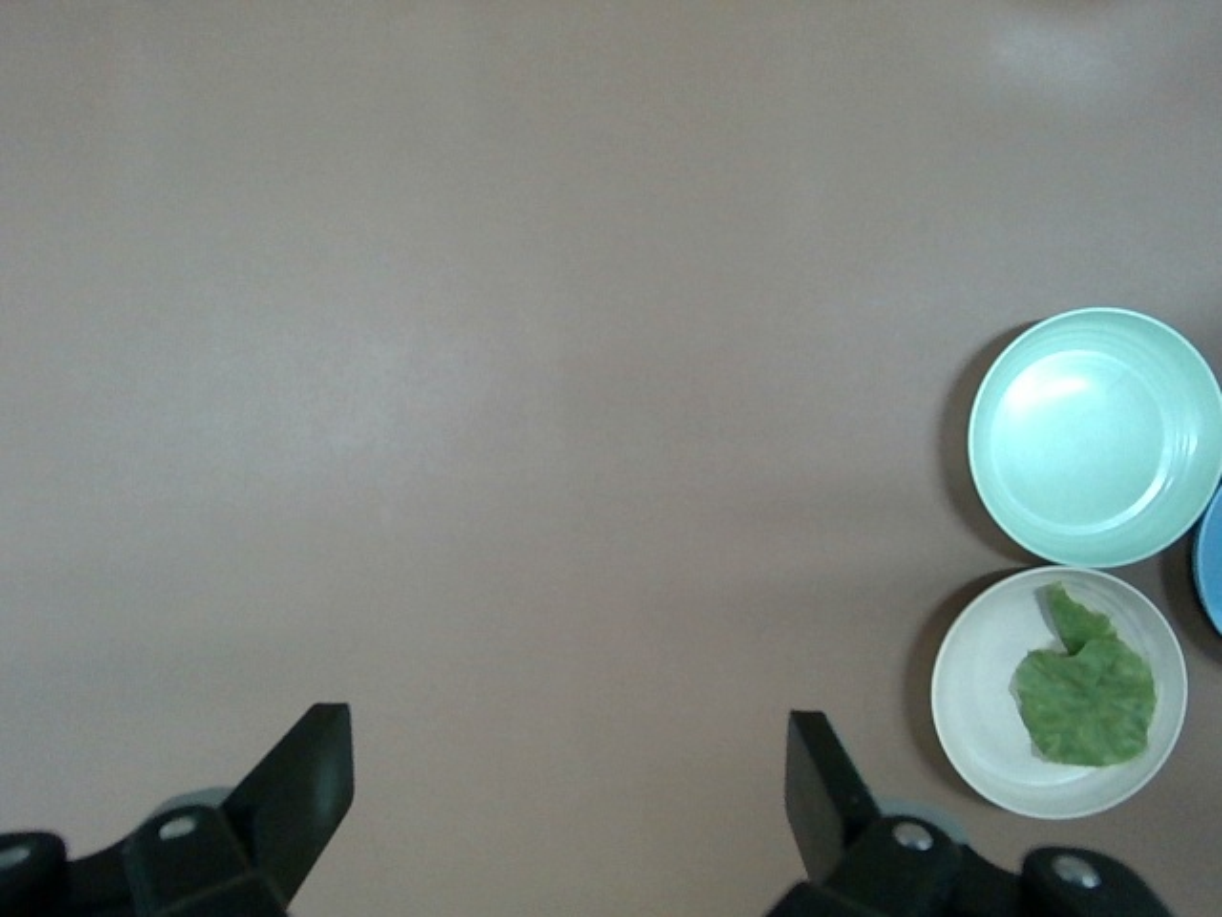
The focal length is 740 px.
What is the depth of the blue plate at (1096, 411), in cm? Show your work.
Physical size ≈ 19.7 cm
Opposite edges: (1095, 308), (1095, 566)
Apparent size = 566 − 308 = 258 px
Distance from the camera = focal length × physical size ÷ apparent size = 740 × 19.7 ÷ 258 = 56.5 cm
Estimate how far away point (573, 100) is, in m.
0.569
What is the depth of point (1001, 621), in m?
0.579
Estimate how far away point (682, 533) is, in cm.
58.4
